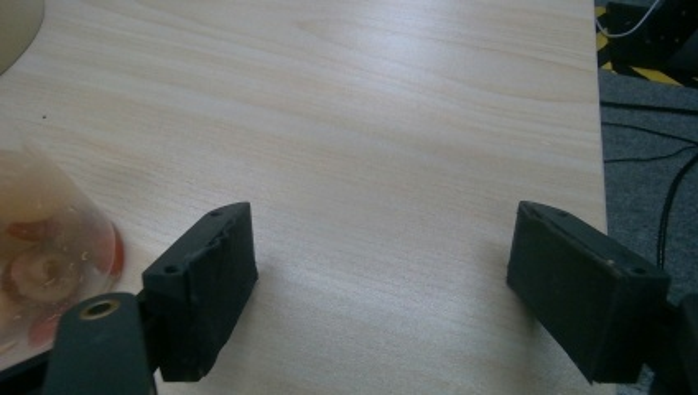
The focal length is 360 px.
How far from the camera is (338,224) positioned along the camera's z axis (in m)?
0.118

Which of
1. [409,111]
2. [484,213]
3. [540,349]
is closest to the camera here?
[540,349]

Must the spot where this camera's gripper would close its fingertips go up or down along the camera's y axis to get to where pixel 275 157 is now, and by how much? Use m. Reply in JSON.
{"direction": "up", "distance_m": 0.021}

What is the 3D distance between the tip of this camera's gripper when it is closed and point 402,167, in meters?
0.026

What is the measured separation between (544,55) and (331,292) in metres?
0.137

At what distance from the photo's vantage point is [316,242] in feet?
0.376

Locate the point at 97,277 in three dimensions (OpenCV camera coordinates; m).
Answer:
(-0.070, 0.022, 0.100)

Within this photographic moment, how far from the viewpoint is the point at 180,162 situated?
5.14 inches

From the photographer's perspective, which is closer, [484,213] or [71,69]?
[484,213]

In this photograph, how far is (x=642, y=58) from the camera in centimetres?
105.9

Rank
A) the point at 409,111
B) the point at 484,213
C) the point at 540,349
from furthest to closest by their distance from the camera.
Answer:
the point at 409,111 → the point at 484,213 → the point at 540,349

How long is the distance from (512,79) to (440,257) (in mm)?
87

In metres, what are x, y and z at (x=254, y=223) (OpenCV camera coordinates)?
(-0.031, 0.009, 0.119)

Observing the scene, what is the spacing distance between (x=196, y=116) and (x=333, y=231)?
0.244 ft

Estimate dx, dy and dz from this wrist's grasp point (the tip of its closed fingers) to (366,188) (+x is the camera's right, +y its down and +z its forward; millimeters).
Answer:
(-3, -10, 12)

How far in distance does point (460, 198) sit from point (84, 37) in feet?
0.604

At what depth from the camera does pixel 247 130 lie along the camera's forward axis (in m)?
0.137

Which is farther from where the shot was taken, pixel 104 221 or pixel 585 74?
pixel 585 74

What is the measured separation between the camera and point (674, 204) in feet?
2.773

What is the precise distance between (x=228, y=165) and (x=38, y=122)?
0.082 meters

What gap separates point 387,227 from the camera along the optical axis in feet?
0.383

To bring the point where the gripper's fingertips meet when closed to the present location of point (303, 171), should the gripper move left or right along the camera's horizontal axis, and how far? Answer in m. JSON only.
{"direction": "left", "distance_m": 0.025}

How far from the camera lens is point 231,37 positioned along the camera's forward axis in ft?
0.541

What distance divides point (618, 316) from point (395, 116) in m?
0.098

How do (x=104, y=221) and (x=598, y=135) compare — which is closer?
(x=104, y=221)

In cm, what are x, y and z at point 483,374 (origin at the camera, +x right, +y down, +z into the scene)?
(3.6, 4.8, 9.6)

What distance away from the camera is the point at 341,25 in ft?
0.550
